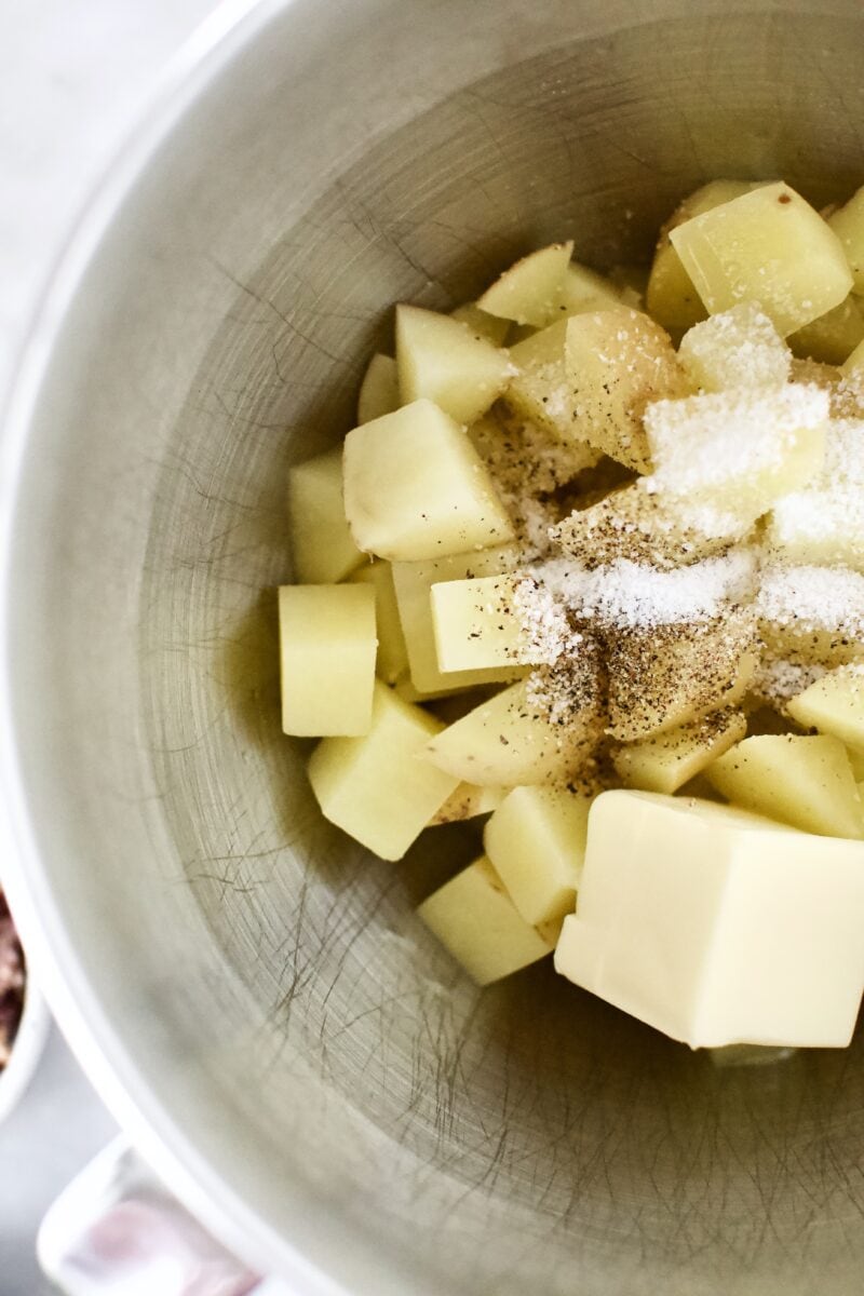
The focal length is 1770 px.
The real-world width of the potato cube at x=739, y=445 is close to 0.029 m.
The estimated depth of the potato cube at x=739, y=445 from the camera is 0.290 m.
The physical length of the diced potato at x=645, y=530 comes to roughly 0.032 m.
